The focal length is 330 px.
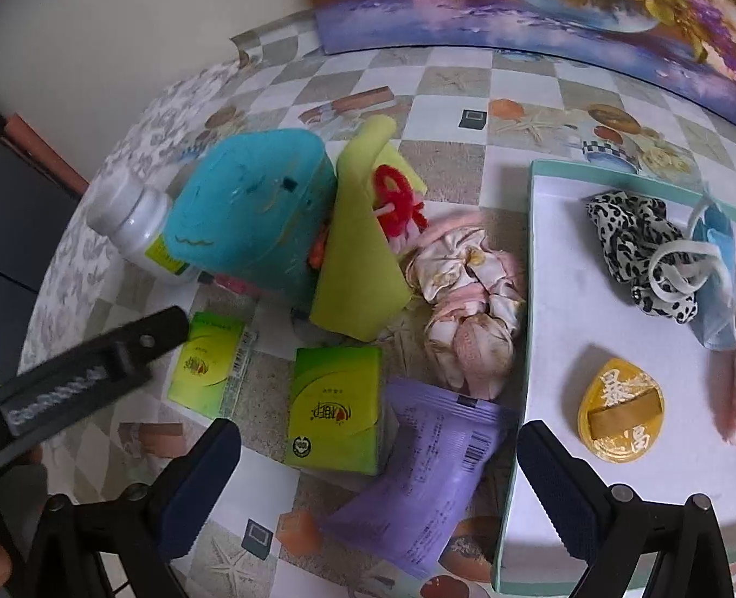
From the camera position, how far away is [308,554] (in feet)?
0.484

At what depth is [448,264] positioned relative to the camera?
16.6 cm

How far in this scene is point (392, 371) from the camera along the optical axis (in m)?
0.179

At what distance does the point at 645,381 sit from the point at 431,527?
0.126 m

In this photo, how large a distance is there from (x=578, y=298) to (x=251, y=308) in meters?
0.207

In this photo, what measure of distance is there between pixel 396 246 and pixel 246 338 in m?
0.116

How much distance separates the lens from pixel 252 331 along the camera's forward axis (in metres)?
0.213

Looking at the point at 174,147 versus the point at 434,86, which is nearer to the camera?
the point at 434,86

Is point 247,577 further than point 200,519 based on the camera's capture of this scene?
Yes

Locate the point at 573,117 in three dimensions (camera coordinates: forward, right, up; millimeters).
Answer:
(210, 169, 157)

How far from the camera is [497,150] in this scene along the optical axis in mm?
214

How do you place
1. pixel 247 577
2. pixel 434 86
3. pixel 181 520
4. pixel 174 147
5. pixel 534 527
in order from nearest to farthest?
pixel 181 520, pixel 534 527, pixel 247 577, pixel 434 86, pixel 174 147

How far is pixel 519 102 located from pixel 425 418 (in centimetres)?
26.3

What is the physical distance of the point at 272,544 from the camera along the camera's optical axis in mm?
154

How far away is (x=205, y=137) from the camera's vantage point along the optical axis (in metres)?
0.340

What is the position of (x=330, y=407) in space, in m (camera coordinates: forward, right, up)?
(0.154, -0.018, -0.052)

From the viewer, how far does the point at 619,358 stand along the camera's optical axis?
14.1 centimetres

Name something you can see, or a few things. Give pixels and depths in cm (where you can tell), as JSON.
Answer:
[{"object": "tray", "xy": [538, 322]}, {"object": "purple packet", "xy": [424, 479], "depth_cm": 12.5}]
